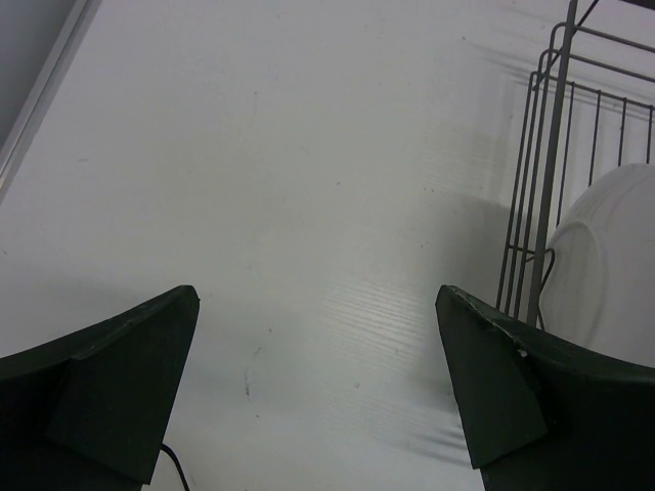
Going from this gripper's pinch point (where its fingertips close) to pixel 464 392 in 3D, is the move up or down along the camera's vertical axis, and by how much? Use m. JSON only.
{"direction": "down", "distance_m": 0.026}

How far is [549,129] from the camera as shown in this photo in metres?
0.41

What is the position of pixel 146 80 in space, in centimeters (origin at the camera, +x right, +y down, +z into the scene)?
(-17.5, -16.3, 37.7)

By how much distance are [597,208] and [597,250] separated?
0.098 feet

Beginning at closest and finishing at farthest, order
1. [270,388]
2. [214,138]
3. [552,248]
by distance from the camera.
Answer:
[552,248]
[270,388]
[214,138]

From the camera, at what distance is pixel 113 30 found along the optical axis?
0.38 m

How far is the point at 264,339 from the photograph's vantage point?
0.34 metres

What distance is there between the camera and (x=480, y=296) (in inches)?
14.59

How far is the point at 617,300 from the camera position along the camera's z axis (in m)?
0.21

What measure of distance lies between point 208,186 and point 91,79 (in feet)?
0.50

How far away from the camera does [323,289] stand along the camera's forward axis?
357 mm

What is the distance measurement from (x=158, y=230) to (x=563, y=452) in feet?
1.14

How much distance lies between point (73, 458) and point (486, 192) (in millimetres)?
386

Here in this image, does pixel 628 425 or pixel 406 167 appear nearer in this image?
pixel 628 425

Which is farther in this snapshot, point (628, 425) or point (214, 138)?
point (214, 138)

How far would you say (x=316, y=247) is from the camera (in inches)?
14.31

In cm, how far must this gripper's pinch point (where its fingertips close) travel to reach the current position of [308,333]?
20.7

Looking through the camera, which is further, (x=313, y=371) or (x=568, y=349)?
(x=313, y=371)

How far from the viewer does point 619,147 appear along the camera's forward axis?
16.37 inches

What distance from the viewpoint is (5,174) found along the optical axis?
0.35 metres

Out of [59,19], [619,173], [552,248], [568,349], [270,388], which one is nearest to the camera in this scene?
[568,349]

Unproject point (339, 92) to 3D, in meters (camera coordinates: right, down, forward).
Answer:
(0.009, -0.157, 0.395)

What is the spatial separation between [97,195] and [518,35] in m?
0.46

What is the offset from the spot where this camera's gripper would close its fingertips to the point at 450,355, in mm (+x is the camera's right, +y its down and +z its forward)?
(46, 18, -17)

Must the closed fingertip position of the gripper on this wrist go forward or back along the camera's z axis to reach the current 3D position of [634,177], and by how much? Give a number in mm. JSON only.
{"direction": "forward", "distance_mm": 80}

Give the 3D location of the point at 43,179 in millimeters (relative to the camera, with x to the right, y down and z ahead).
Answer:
(-254, -63, 350)

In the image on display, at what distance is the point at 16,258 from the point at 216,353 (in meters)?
0.19
